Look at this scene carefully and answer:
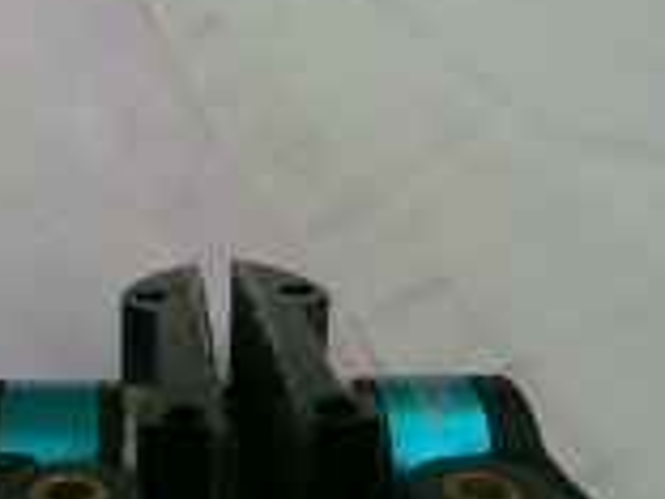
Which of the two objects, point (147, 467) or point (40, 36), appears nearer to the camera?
point (147, 467)

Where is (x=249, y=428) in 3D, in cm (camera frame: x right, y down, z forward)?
(-0.9, 2.0, 10.1)

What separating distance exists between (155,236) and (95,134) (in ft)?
0.095

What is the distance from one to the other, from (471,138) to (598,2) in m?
0.045

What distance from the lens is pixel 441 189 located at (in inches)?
7.14

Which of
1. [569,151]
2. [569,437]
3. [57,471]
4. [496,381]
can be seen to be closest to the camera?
[57,471]

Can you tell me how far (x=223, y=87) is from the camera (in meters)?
0.198

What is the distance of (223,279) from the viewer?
0.543 feet

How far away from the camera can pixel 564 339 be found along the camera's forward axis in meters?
0.163

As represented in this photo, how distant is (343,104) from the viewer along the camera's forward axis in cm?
19.5

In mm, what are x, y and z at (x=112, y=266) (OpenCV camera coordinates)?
(-40, 3, 166)

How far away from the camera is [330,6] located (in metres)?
0.211

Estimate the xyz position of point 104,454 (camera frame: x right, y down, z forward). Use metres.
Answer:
(-0.021, 0.019, 0.081)

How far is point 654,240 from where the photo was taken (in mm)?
174

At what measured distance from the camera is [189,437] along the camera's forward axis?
79mm

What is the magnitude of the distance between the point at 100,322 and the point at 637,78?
113 mm

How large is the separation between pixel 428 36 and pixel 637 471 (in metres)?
0.099

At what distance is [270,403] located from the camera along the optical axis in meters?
0.091

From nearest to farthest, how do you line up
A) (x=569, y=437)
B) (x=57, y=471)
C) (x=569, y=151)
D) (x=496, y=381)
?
1. (x=57, y=471)
2. (x=496, y=381)
3. (x=569, y=437)
4. (x=569, y=151)

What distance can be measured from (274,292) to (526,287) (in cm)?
7.2

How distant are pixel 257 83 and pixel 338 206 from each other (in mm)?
38

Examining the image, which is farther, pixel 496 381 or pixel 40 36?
pixel 40 36

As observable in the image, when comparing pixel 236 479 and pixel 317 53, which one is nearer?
pixel 236 479
